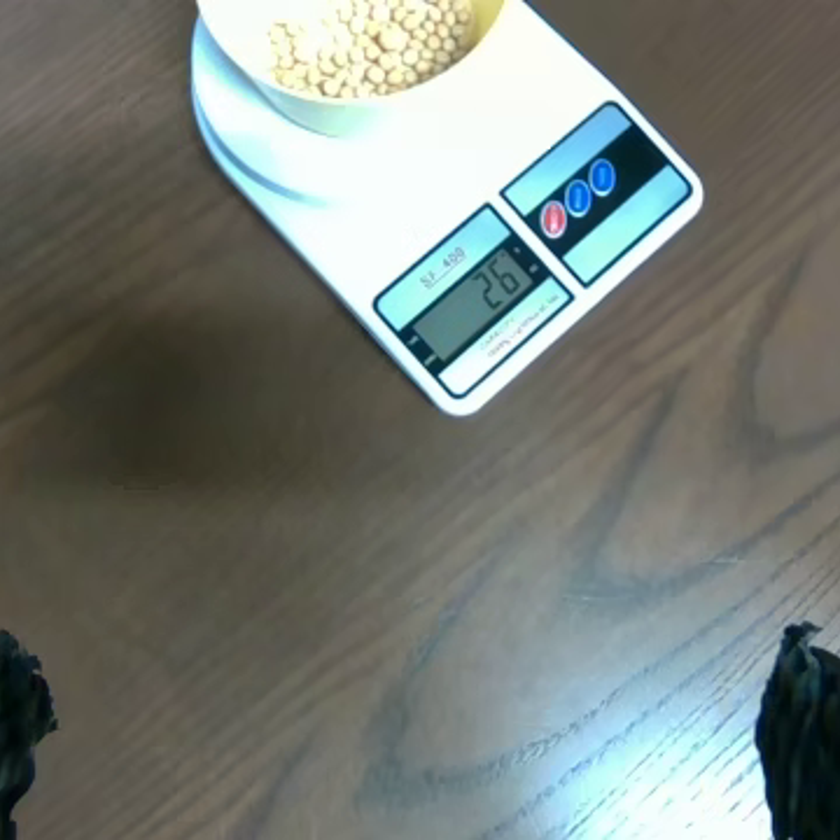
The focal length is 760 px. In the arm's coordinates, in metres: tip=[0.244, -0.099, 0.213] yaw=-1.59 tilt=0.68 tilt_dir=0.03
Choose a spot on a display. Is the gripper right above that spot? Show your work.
Display: pixel (477, 288)
Spot straight below the gripper: (424, 622)
Gap right in the picture: about 0.021 m
Gap up in the picture: about 0.136 m
Picture right, in the arm's axes = (cos(yaw), sin(yaw)) = (cos(-1.59), sin(-1.59)) = (-0.019, -1.000)
Picture up, in the arm's axes = (-sin(yaw), cos(yaw)) = (1.000, -0.019)
Move = gap right * picture right + gap up * picture up = 0.021 * (-0.019, -1.000) + 0.136 * (1.000, -0.019) = (0.136, -0.024) m
Target = tip + move = (0.244, -0.099) + (0.136, -0.024) = (0.380, -0.123) m
Distance to move = sqrt(0.136^2 + (-0.024)^2) = 0.138 m
Lined up (within 0.02 m)? 0.138 >= 0.02, so no
